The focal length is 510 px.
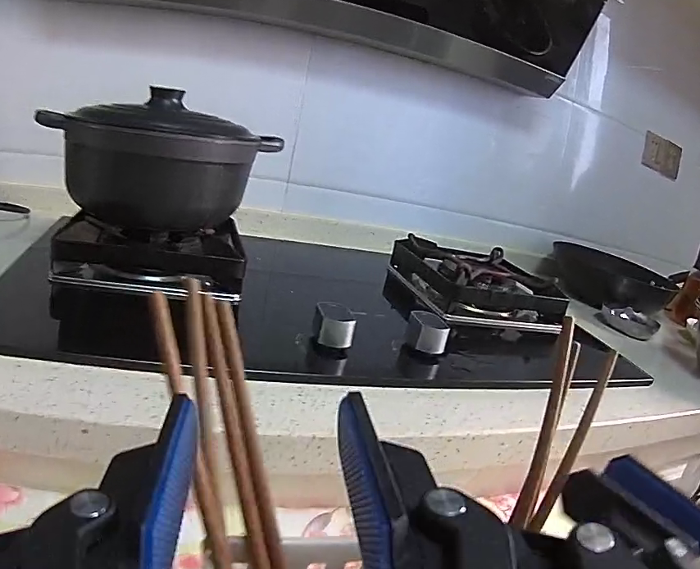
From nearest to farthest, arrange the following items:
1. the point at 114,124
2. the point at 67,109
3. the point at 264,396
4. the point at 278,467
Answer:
the point at 278,467 < the point at 264,396 < the point at 114,124 < the point at 67,109

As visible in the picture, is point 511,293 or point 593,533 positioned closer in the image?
point 593,533

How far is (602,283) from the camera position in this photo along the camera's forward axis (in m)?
0.898

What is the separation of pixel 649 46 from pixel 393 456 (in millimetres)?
1367

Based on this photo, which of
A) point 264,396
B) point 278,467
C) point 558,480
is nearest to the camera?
point 558,480

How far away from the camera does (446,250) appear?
0.787 metres

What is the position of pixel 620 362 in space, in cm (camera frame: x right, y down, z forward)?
(37.2, 10.4, 61.6)

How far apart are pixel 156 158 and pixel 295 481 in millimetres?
325

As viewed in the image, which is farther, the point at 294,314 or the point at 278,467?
the point at 294,314

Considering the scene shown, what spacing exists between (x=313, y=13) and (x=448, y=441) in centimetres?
64.4

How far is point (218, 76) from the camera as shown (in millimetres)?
783

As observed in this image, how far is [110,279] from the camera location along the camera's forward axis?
1.589 ft

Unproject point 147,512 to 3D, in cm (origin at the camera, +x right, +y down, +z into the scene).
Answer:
(-3.3, 3.9, 7.5)

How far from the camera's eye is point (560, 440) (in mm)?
437

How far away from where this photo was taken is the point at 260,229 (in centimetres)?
85.5

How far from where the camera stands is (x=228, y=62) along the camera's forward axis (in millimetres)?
779

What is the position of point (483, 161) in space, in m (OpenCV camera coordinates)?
(0.275, -0.245, 0.987)

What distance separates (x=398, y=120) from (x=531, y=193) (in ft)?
1.158

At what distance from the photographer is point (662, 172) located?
1.159 metres

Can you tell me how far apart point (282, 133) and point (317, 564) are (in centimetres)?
76.9

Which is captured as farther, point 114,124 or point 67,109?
point 67,109

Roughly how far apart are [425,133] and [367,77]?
15.4 centimetres

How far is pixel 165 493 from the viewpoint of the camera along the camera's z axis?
0.274 feet
